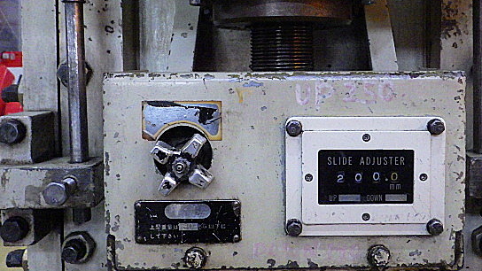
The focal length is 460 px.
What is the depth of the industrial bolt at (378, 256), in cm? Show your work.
Opposite edges: (366, 256), (391, 256)
True size ≈ 2.5 cm
Size in the image = 391 - 366 = 25 px
Depth = focal length × true size / size in the image = 460 × 2.5 / 25 = 46.0 cm
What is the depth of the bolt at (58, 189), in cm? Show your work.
Opposite edges: (43, 198), (77, 185)
True size ≈ 3.5 cm
Size in the image = √((77 - 43)² + (198 - 185)²) = 36 px
Depth = focal length × true size / size in the image = 460 × 3.5 / 36 = 44.7 cm
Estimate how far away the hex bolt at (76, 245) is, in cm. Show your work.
Opposite edges: (62, 247), (95, 247)
True size ≈ 3.8 cm
Size in the image = 95 - 62 = 33 px
Depth = focal length × true size / size in the image = 460 × 3.8 / 33 = 53.0 cm
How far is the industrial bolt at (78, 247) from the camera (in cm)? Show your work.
Opposite edges: (62, 247), (95, 247)
True size ≈ 3.8 cm
Size in the image = 95 - 62 = 33 px
Depth = focal length × true size / size in the image = 460 × 3.8 / 33 = 53.0 cm
